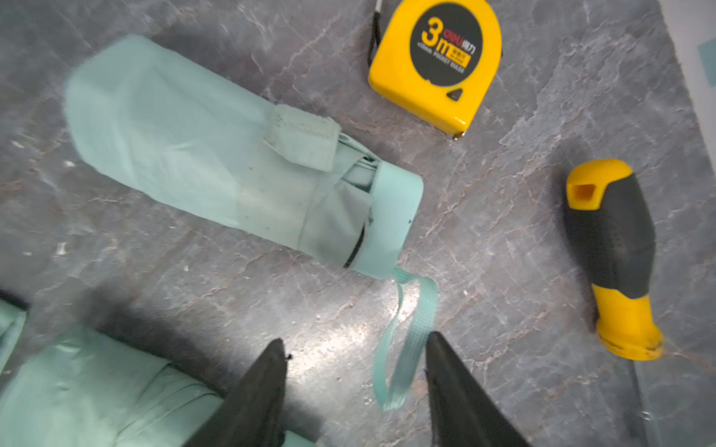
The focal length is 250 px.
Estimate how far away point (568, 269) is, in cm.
15.9
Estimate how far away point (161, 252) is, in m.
0.151
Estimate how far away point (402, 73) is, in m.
0.124
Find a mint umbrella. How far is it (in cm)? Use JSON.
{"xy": [232, 155], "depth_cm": 11.1}
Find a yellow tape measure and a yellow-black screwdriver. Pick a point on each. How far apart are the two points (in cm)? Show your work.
Yellow tape measure: pixel (434, 66), depth ≈ 12.3 cm
Yellow-black screwdriver: pixel (612, 250), depth ≈ 13.0 cm
Offset in the image plane ≈ 12.8 cm
Depth offset = 13.0 - 12.3 = 0.7 cm
Total distance = √(offset in the image plane² + depth offset²) = √(12.8² + 0.7²) = 12.8 cm
